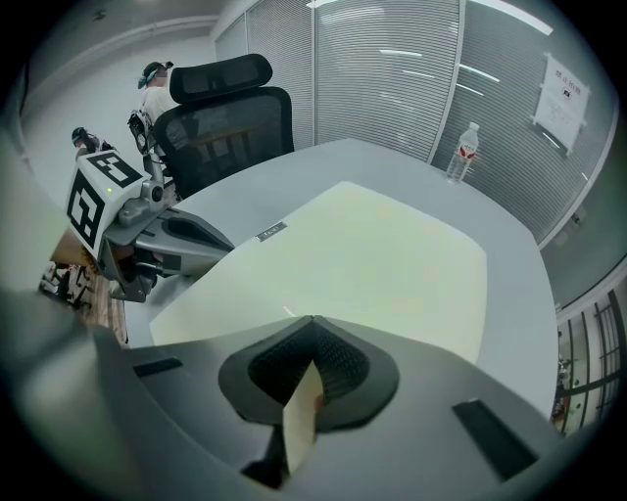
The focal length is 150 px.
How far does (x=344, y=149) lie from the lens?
50.3 centimetres

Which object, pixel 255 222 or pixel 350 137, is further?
pixel 350 137

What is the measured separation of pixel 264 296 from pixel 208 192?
1.078 ft

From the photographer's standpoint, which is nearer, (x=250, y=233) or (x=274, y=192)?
(x=250, y=233)

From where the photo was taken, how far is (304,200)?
0.28 metres

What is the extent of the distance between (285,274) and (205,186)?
0.46 meters

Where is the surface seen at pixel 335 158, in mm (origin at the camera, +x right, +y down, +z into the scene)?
(64, -297, 436)

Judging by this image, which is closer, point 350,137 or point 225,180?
point 225,180

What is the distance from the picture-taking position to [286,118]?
1.495 feet

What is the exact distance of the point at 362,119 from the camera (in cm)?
83.5

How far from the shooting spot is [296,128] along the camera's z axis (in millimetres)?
1211

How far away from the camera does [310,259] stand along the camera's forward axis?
0.15 meters

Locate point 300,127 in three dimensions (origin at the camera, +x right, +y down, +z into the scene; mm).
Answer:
(-148, -1163, 1181)

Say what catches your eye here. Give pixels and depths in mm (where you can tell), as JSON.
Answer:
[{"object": "black office chair", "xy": [226, 109]}, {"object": "cover", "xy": [372, 255], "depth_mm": 154}, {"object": "water bottle", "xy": [460, 154]}]

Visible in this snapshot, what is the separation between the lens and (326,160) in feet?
1.37

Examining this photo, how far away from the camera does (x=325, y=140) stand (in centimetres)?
113.7

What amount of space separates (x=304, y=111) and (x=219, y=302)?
1.57 m

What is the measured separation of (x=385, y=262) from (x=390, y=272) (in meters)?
0.01
